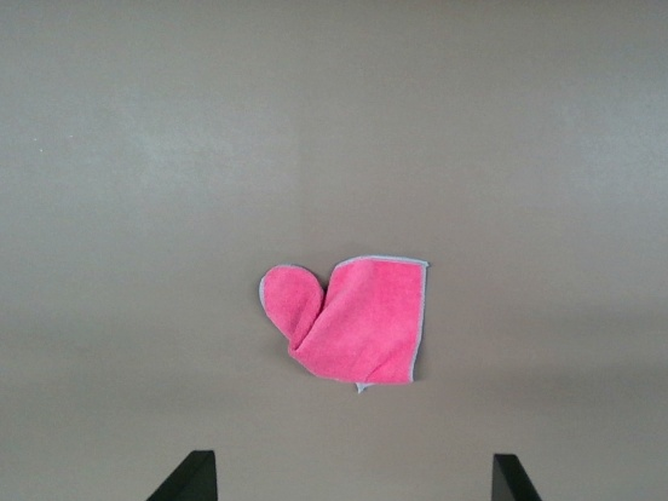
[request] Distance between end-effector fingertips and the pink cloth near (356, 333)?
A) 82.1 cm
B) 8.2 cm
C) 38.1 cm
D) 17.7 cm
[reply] C)
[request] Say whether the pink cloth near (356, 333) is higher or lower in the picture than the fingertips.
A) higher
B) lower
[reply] A)
